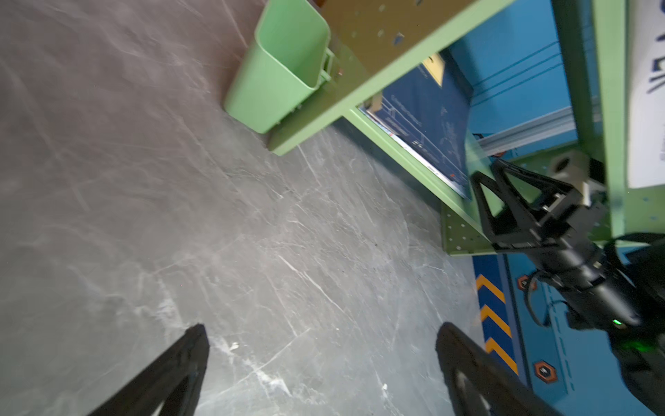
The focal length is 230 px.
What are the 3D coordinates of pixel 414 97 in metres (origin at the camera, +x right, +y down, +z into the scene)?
(0.100, -0.111, 0.259)

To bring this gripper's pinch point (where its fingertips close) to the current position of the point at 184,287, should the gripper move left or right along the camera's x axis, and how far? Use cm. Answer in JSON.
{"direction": "left", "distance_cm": 12.0}

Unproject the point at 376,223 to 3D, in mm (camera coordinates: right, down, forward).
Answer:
(92, 32, 408)

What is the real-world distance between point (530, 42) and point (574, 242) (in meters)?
0.465

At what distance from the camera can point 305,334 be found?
273 mm

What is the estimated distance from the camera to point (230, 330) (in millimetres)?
220

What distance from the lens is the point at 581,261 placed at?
25.2 cm

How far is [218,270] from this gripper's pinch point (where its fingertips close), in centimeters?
16.3

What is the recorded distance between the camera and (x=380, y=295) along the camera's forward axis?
0.377 meters

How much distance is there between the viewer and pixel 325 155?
1.163 feet

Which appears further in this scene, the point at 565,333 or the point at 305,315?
the point at 565,333

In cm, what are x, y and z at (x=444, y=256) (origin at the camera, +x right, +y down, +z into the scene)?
(29.4, 12.0, 56.9)

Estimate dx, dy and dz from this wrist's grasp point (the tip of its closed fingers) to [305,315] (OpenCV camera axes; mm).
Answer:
(-22, 74, 184)

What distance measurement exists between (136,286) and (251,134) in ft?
0.581

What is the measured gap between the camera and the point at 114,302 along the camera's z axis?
0.172 metres

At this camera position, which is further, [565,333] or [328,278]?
[565,333]

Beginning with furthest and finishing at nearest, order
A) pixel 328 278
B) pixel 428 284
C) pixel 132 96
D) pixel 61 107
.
1. pixel 428 284
2. pixel 328 278
3. pixel 132 96
4. pixel 61 107

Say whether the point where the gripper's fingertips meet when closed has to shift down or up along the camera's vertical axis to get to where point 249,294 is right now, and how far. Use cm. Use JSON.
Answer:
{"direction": "down", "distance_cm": 3.5}

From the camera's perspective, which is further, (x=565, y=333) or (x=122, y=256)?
(x=565, y=333)

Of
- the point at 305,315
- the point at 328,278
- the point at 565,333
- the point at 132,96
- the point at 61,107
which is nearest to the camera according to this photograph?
the point at 61,107

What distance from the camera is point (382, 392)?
33.7 centimetres

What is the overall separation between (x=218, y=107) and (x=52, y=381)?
237 mm

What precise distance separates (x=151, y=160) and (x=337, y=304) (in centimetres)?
25.9

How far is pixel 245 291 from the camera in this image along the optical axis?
0.775ft

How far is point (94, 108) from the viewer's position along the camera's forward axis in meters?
0.186

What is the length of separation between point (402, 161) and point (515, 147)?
70.9cm

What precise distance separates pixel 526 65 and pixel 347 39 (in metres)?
0.559
